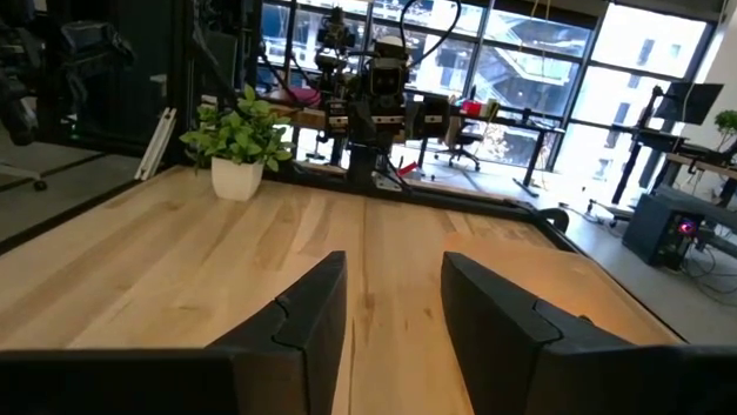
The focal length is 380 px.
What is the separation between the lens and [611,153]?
4474 millimetres

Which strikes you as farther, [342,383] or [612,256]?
[612,256]

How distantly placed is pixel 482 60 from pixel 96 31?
4.229 meters

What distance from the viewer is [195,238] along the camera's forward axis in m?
0.485

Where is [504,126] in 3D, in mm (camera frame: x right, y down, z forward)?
(1596, -950, 4497)

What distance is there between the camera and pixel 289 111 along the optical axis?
5.736 ft

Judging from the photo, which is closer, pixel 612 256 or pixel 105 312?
pixel 105 312

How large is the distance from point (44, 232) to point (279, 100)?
1592 millimetres

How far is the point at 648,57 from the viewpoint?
4.172 metres

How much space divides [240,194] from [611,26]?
4914 millimetres

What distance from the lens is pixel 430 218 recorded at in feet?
2.350

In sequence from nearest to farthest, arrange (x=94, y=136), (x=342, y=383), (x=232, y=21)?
1. (x=342, y=383)
2. (x=94, y=136)
3. (x=232, y=21)

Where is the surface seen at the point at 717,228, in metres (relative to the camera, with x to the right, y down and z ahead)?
(2.895, 0.176, 3.175)

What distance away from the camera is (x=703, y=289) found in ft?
9.369

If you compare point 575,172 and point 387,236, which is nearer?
point 387,236

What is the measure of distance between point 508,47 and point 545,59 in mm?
441

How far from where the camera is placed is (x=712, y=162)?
3.058m

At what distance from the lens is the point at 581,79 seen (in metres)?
4.292

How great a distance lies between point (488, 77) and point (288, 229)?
172.50 inches

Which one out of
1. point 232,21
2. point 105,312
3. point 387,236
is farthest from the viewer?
point 232,21

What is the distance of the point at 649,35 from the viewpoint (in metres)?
4.111

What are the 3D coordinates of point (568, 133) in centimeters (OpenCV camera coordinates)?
(232.9, -86.4, 446.8)

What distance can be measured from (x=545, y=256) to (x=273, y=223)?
0.377 m
